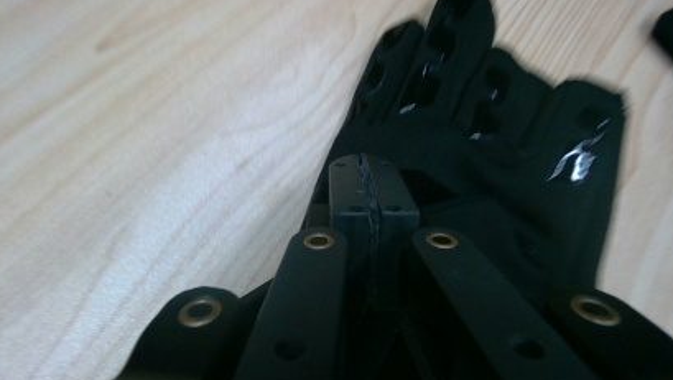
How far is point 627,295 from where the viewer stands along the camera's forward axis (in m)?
0.12

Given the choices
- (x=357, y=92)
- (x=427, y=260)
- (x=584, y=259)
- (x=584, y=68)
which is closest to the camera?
(x=427, y=260)

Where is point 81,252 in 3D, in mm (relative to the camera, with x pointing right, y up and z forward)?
(-80, -20, 111)

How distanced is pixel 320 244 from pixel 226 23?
0.12 m

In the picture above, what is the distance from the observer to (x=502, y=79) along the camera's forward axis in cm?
14.4

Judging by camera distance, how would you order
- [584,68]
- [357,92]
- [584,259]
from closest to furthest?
1. [584,259]
2. [357,92]
3. [584,68]

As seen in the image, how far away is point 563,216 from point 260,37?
0.13 m

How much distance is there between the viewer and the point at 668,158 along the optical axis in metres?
0.15

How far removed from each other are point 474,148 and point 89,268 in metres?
0.13

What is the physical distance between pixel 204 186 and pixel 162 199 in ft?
0.05

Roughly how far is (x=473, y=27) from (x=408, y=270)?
0.12 m

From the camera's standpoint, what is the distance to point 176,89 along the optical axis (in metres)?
0.14

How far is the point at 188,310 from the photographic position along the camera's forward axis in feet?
0.20

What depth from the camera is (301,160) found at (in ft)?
0.42

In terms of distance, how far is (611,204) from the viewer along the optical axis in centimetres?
12.6

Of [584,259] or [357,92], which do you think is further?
[357,92]

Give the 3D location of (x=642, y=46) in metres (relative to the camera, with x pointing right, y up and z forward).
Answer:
(0.144, 0.068, 0.168)

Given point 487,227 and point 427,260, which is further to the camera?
point 487,227

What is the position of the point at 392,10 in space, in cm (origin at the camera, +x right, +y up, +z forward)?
(2.5, 8.1, 16.0)

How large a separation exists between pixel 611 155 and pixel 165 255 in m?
0.16

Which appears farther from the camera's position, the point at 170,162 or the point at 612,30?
the point at 612,30

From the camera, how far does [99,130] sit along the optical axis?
126 mm

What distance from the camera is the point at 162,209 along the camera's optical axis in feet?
0.39
